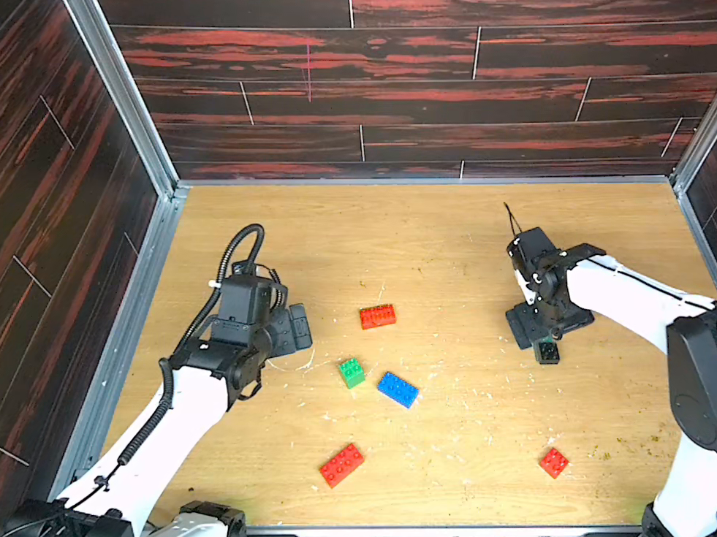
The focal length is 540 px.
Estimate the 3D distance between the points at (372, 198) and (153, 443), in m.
0.780
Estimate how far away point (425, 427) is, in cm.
87.7
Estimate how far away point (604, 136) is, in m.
1.168
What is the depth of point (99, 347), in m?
0.996
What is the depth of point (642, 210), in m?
1.181
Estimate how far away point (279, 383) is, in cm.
92.5
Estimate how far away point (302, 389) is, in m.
0.923
